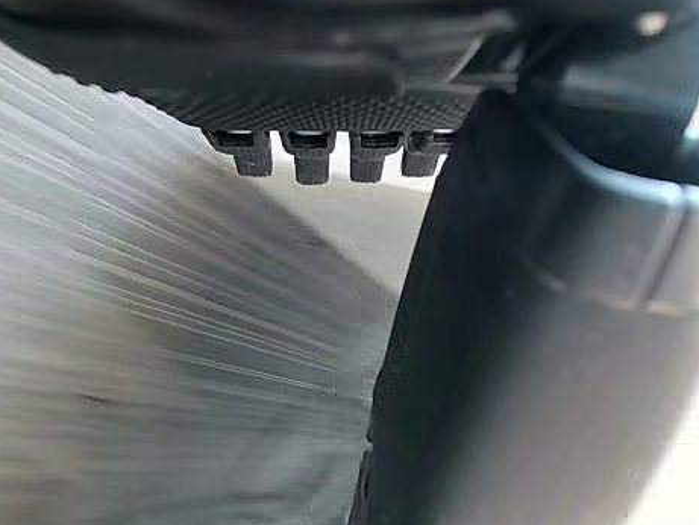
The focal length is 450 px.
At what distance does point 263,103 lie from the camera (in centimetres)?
6.6

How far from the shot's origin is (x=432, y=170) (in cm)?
11.6

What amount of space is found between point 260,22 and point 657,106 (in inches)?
1.53

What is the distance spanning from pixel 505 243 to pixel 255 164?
11.5cm

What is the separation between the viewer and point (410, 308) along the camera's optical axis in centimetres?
6.8

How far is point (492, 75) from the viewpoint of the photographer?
0.161 ft

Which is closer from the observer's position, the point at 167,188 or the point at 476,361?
the point at 476,361

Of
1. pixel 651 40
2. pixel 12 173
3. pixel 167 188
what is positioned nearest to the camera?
pixel 651 40

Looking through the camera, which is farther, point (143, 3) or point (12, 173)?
point (12, 173)

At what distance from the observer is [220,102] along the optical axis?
0.065 metres

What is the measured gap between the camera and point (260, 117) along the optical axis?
7.5 centimetres

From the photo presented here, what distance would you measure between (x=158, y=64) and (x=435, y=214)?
3.9cm

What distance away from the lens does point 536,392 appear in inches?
1.97

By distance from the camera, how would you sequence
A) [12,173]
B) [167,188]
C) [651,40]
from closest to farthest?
[651,40]
[12,173]
[167,188]

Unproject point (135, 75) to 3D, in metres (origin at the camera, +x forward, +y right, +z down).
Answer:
(0.054, -0.026, -0.023)

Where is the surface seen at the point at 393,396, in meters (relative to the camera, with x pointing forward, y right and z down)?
(0.071, 0.007, 0.021)

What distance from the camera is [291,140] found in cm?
11.0

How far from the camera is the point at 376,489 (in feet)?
0.249

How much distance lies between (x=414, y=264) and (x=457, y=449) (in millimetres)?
26

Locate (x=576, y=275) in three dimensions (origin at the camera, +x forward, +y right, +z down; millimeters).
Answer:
(43, 21, 1)

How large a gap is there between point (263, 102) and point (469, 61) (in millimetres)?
30

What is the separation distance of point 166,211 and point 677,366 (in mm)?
801

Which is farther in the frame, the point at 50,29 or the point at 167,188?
the point at 167,188
